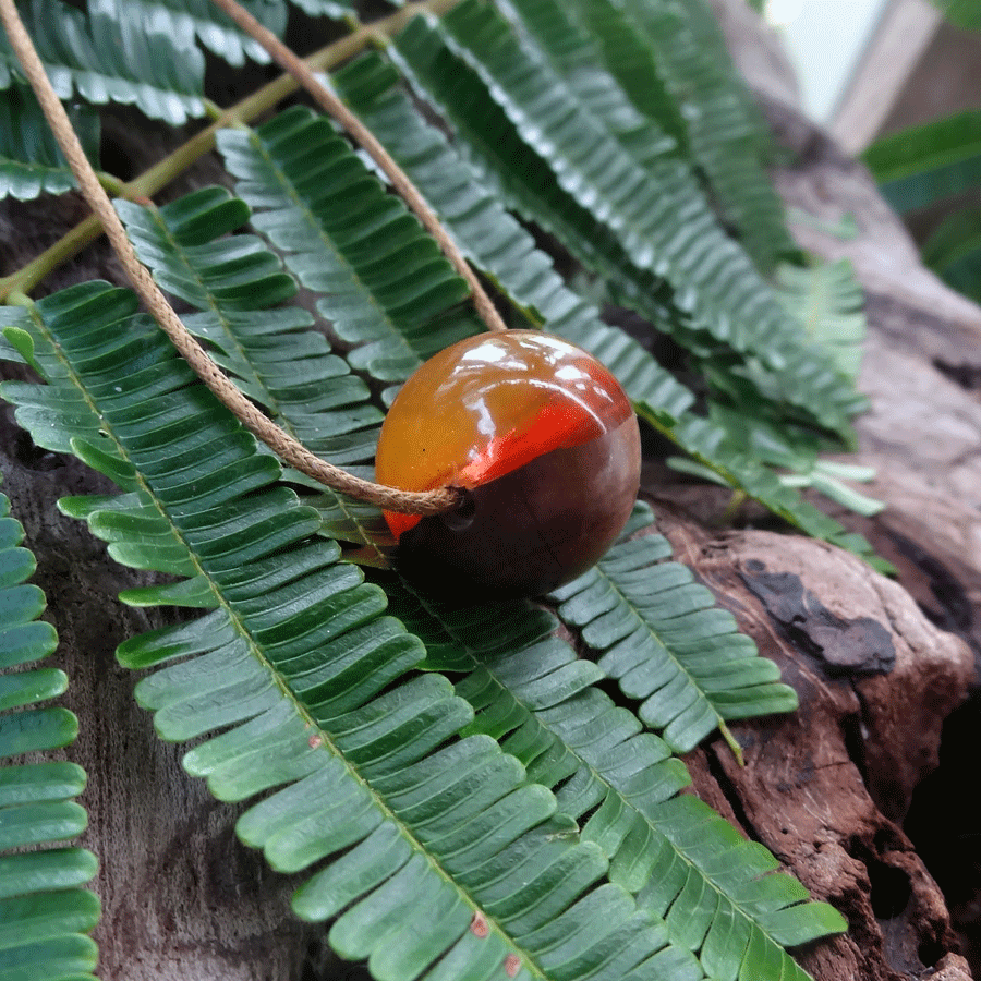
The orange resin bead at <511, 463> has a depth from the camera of 10.6 centimetres.
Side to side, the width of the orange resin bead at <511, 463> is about 2.3 centimetres.
